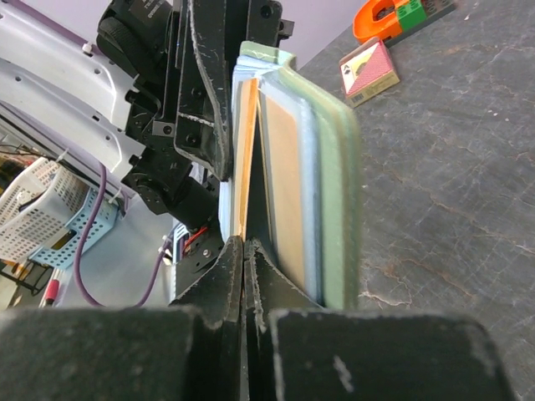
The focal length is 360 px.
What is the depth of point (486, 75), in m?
0.358
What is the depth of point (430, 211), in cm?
31.0
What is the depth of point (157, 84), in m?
0.330
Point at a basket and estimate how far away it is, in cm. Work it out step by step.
Location: (14, 230)
Opposite edges: (2, 258), (67, 170)
Apparent size = sqrt((67 - 2)^2 + (258 - 170)^2) = 109 px
Physical size: about 25.0 cm
Depth = focal length * physical size / apparent size = 360 * 25.0 / 109 = 82.6 cm
